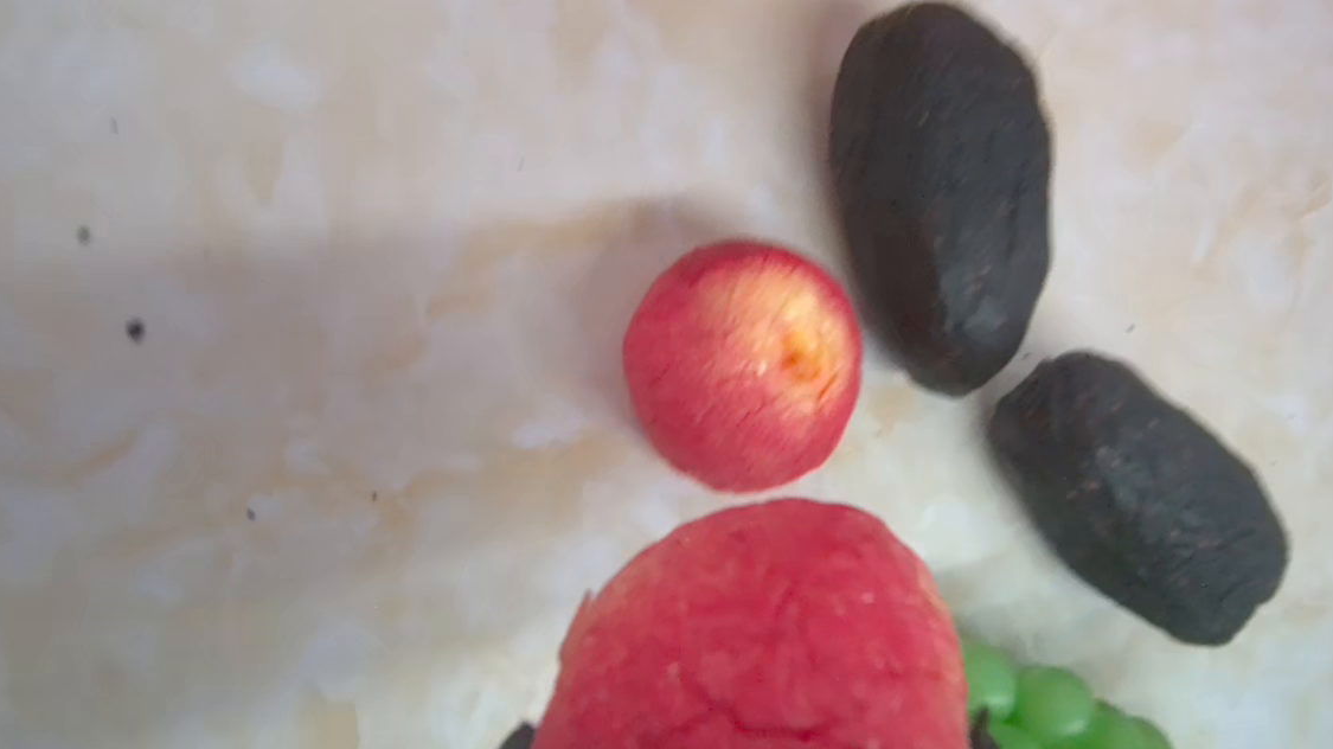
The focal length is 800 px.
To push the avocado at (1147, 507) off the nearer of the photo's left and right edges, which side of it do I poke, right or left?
Left.

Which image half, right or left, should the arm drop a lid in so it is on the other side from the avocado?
Left.

